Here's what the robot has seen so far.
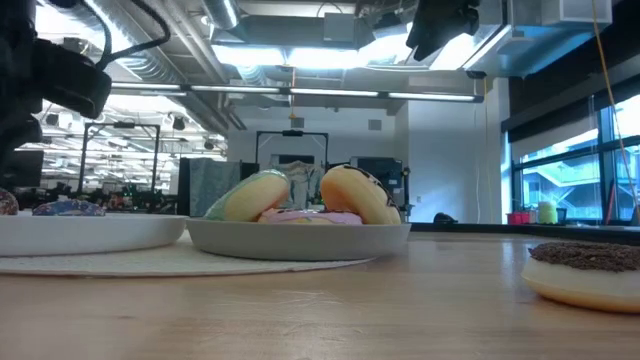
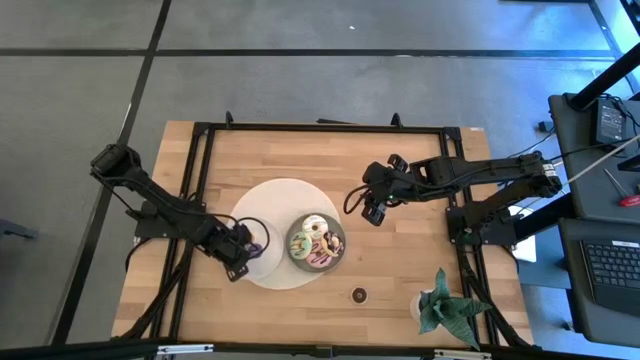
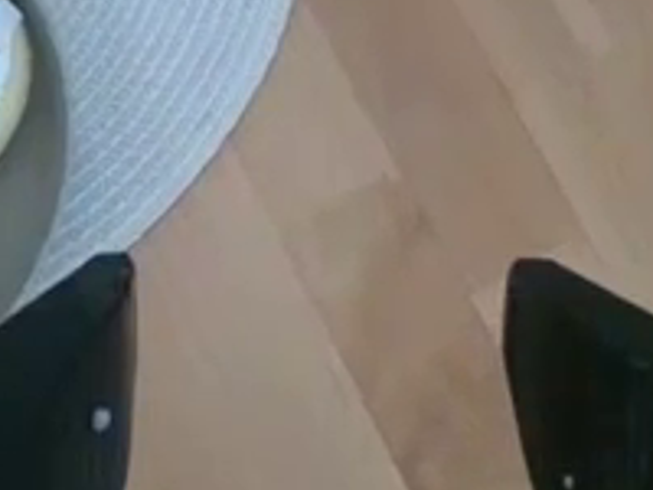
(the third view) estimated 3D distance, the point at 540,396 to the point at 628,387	1.7 centimeters
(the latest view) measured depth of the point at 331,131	36.6 centimeters
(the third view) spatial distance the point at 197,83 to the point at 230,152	2.7 centimeters
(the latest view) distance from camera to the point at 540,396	10.0 centimeters
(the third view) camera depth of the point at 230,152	35.9 centimeters
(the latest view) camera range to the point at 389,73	37.3 centimeters
